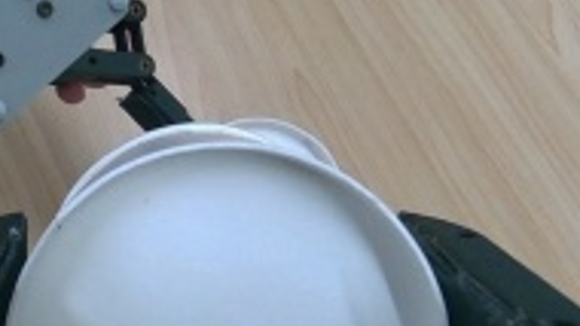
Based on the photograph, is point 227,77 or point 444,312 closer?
point 444,312

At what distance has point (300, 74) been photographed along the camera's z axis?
429 millimetres

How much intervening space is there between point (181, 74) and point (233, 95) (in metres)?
0.04

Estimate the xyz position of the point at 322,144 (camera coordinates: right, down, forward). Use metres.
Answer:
(0.017, -0.010, 0.412)

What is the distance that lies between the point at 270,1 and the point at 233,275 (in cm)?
38.1

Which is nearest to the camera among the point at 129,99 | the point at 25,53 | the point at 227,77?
the point at 25,53

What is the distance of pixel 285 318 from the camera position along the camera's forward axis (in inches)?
3.25

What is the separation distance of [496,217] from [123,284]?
1.218 feet

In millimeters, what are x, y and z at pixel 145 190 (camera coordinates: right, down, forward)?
(-17, 3, 78)

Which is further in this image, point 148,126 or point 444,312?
point 148,126

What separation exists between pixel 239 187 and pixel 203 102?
0.33m

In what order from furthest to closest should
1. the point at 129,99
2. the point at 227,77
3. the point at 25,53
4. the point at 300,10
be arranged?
the point at 300,10, the point at 227,77, the point at 129,99, the point at 25,53

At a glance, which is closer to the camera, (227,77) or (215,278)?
(215,278)

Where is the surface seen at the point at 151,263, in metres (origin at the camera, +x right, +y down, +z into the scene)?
(-0.017, 0.012, 0.079)

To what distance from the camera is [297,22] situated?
1.449 ft

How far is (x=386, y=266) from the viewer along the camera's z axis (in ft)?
0.28

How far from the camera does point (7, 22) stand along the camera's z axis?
172 mm

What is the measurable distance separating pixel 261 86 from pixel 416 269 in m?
0.34

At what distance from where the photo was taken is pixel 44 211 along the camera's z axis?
0.36m

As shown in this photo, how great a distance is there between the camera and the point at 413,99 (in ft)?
1.44

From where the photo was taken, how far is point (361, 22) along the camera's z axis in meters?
0.45

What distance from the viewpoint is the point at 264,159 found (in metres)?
0.08
